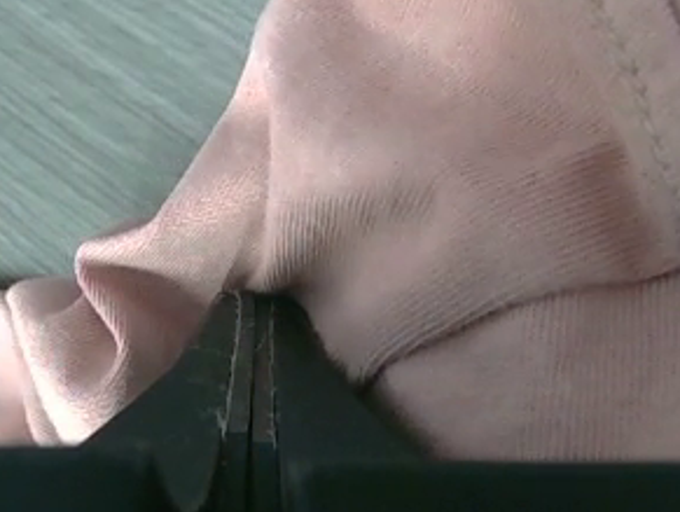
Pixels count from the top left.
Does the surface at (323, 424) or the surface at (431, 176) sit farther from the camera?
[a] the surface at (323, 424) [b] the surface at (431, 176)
b
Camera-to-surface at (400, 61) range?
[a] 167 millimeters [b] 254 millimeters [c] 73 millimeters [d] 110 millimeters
d
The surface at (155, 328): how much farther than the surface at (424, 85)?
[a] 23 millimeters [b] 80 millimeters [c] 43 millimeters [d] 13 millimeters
c
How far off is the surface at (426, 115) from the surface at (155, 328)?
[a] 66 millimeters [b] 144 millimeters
a
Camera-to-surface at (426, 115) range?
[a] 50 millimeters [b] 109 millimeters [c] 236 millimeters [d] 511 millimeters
b
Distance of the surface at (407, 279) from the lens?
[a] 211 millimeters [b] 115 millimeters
b
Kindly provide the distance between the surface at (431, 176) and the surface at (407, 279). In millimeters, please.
13 millimeters
